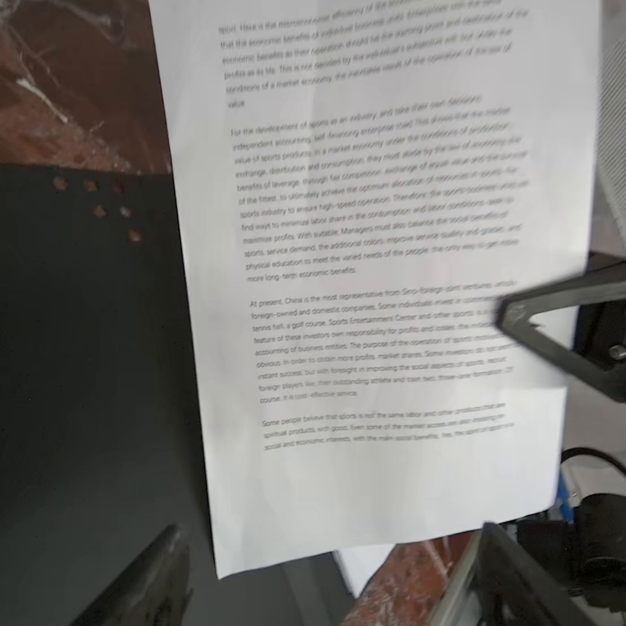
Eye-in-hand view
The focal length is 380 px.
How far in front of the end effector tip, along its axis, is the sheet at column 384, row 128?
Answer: 13.7 centimetres
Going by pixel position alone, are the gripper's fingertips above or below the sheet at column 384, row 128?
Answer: below
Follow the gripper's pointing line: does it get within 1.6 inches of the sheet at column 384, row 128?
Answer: no
